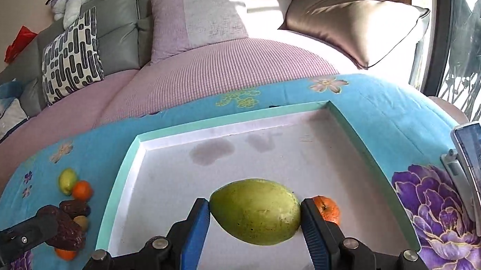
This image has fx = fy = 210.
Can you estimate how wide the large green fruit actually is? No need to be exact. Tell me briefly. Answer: That'd be about 5 centimetres.
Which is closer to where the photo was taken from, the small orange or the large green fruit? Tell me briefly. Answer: The large green fruit is the nearer one.
